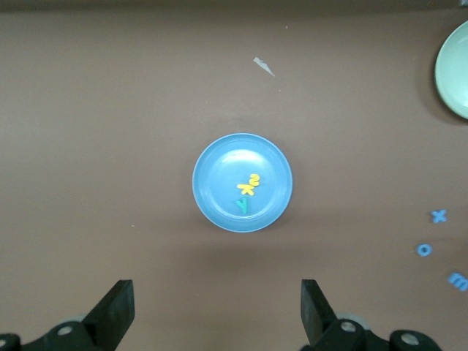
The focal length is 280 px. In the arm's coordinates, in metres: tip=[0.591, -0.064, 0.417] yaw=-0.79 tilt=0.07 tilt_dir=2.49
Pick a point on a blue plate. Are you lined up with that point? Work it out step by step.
Blue plate: pixel (243, 175)
Spot straight below the gripper: (245, 189)
Gap right in the picture ≈ -0.004 m
Gap up in the picture ≈ 0.028 m
Picture right, in the arm's axes = (cos(yaw), sin(yaw)) = (cos(-0.79), sin(-0.79)) = (0.704, -0.710)
Picture up, in the arm's axes = (-sin(yaw), cos(yaw)) = (0.710, 0.704)
Move = gap right * picture right + gap up * picture up = -0.004 * (0.704, -0.710) + 0.028 * (0.710, 0.704) = (0.017, 0.023) m
New position = tip + move = (0.591, -0.064) + (0.017, 0.023) = (0.608, -0.041) m
Length of the move = sqrt(0.017^2 + 0.023^2) = 0.029 m
Lined up (within 0.02 m)? 0.029 >= 0.02, so no
